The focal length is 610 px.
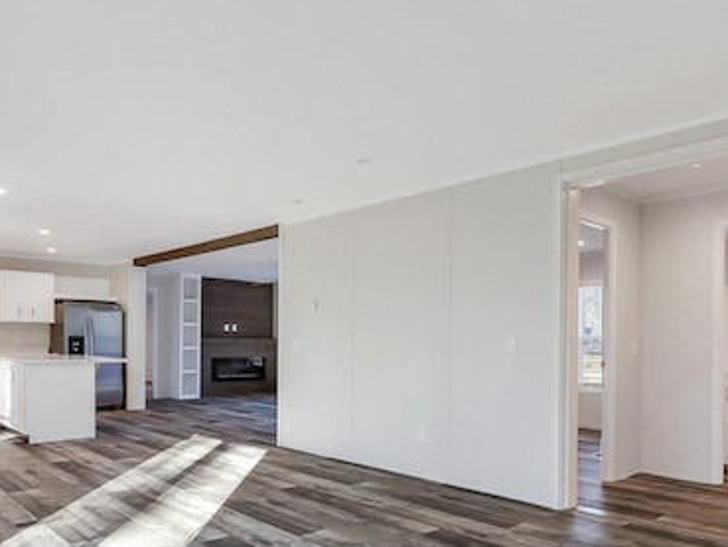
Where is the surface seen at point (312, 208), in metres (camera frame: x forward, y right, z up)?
(6.22, -0.50, 0.63)

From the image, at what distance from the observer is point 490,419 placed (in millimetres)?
4557

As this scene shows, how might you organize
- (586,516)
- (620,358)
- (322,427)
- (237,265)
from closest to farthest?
(586,516) → (620,358) → (322,427) → (237,265)

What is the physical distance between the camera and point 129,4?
2594 millimetres

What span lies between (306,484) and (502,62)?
3555 mm

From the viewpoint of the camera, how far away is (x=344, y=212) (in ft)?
20.0

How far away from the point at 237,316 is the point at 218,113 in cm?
955

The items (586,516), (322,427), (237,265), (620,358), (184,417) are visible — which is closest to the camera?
(586,516)

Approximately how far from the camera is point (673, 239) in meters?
5.33

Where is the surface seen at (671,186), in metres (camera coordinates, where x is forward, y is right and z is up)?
(5.04, 2.61, 0.72)

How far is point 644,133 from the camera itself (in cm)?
383

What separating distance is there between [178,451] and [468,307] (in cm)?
363

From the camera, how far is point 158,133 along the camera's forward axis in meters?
4.12

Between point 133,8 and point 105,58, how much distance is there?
54 centimetres

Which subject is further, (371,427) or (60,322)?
(60,322)

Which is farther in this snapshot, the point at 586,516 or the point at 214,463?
the point at 214,463

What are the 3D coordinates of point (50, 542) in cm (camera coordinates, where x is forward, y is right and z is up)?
(357, -184, -159)

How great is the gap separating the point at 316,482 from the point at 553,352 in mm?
2259

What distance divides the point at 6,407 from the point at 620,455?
289 inches

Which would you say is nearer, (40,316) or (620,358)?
(620,358)

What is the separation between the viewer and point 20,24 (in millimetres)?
2785

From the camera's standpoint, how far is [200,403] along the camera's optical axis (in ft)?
35.9

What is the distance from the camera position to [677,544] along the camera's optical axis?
3.35m
